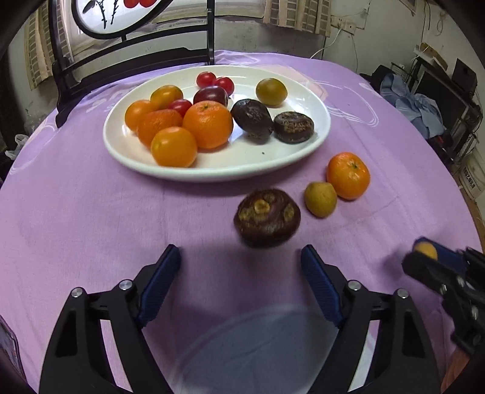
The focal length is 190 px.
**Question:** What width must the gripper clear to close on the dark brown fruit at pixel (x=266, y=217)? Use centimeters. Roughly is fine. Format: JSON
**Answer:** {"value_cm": 4}

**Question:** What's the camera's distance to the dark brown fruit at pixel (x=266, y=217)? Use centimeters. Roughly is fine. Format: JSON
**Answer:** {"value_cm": 11}

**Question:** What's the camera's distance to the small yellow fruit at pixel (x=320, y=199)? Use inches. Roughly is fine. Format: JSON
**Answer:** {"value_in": 5}

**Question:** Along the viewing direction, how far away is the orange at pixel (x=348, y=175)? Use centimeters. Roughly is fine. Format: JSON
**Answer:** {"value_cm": 13}

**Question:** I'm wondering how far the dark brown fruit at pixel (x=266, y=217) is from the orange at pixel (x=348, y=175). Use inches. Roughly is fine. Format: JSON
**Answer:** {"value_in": 3}

